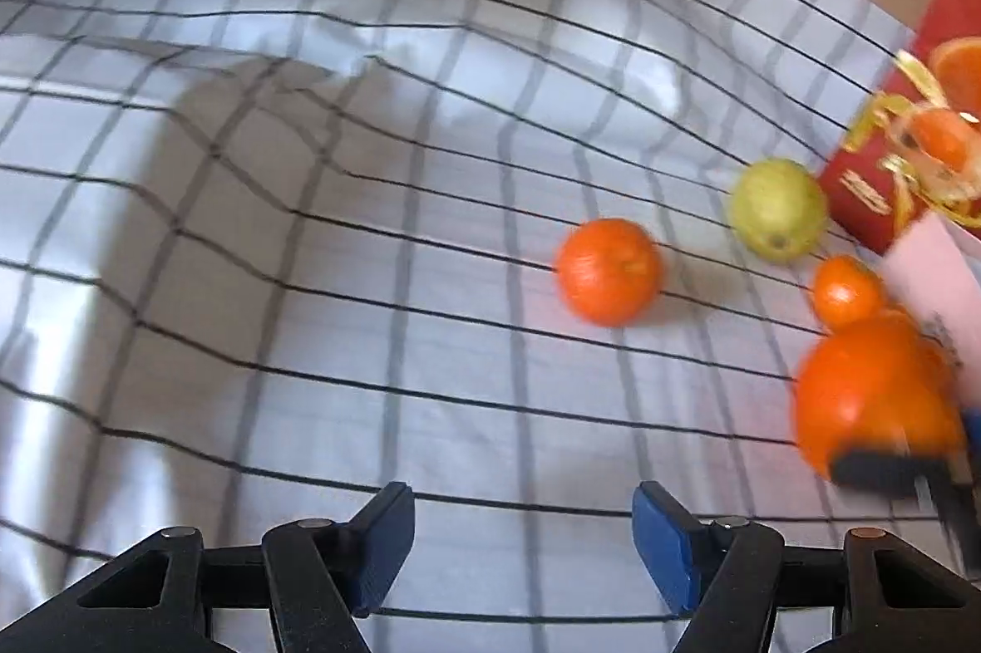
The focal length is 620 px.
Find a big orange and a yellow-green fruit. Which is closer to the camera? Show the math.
Big orange: pixel (608, 262), depth ≈ 24.7 cm
Yellow-green fruit: pixel (775, 206), depth ≈ 31.2 cm
Comparison: 24.7 < 31.2
Closer: big orange
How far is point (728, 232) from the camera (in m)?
0.359
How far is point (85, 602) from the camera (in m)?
0.065
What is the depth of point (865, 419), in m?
0.216
